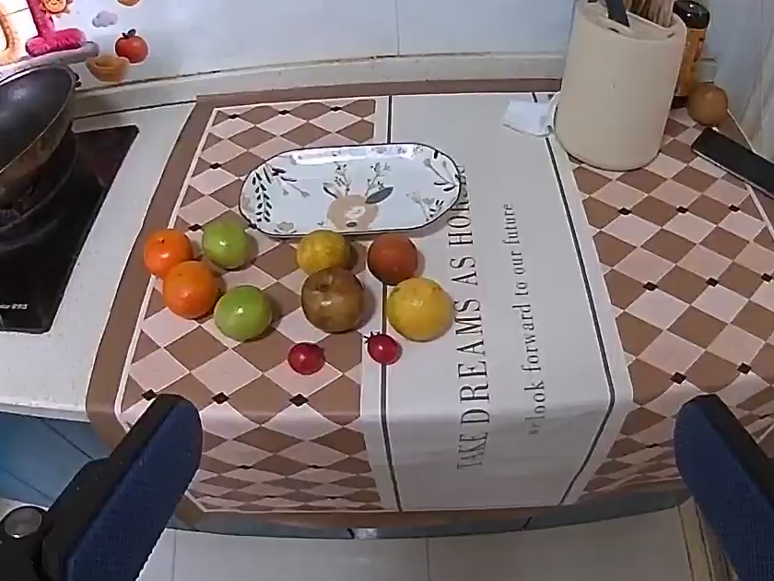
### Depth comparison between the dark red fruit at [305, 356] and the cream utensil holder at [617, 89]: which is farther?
The cream utensil holder

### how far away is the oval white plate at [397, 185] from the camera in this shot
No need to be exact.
~73 centimetres

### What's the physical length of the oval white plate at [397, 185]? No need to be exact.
~28 centimetres

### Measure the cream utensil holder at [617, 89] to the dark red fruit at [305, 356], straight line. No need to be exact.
~48 centimetres

